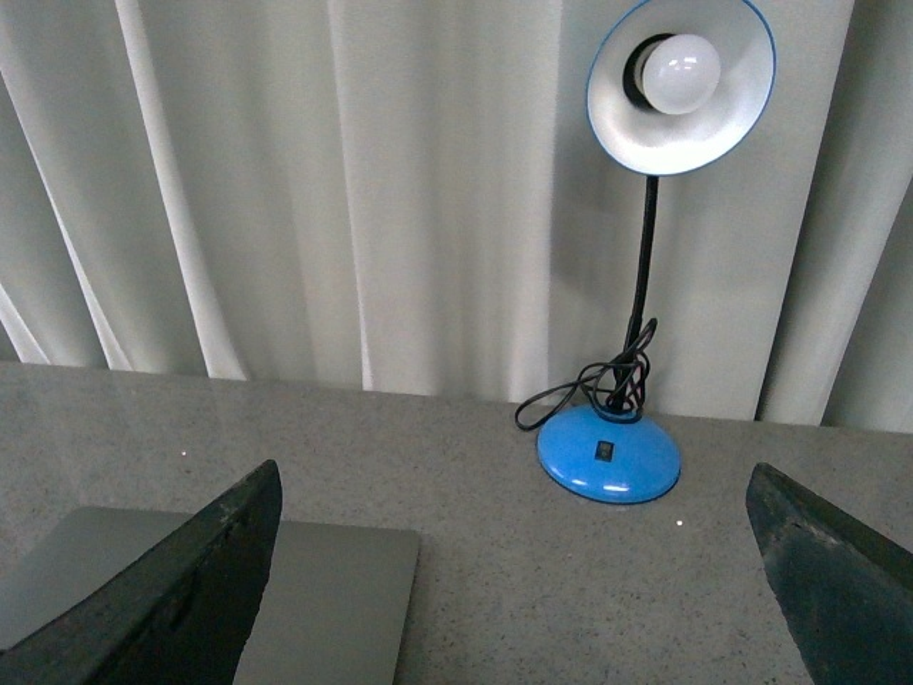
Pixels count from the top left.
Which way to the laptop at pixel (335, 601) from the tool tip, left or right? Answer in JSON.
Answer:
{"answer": "left"}
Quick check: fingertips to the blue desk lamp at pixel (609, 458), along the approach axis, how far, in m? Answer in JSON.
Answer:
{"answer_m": 0.321}
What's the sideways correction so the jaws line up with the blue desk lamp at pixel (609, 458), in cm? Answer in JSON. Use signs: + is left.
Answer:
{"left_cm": -12.9}
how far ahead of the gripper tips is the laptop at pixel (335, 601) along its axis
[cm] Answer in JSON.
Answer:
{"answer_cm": 18.5}
